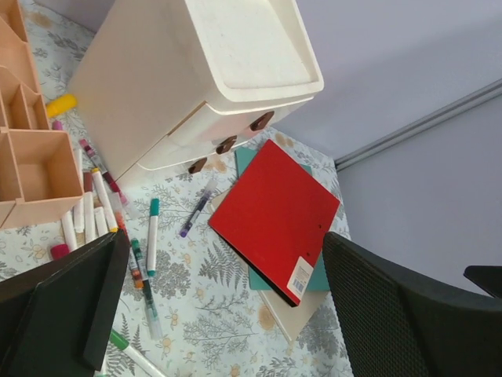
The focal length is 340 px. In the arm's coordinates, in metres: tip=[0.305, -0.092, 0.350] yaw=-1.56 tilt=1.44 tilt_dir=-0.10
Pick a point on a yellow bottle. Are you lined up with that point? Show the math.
Yellow bottle: at (63, 104)
Going straight down, the gripper lands at: (26, 326)
Error right in the picture ≈ -0.038 m (measured parallel to the ground, though from here the point appears right of the landing spot)
Error up in the picture ≈ 0.294 m
Picture right, in the arm's axes = (cos(yaw), sin(yaw)) = (cos(-1.56), sin(-1.56)) = (0.011, -1.000)
Picture up, in the arm's axes = (-sin(yaw), cos(yaw)) = (1.000, 0.011)
Move = error right × picture right + error up × picture up = -0.038 × (0.011, -1.000) + 0.294 × (1.000, 0.011) = (0.294, 0.041) m
Target = tip + move = (0.305, -0.092) + (0.294, 0.041) = (0.599, -0.051) m
Distance to move = √(0.294² + 0.041²) = 0.297 m
Lined up (within 0.02 m)? 0.297 ≥ 0.02, so no
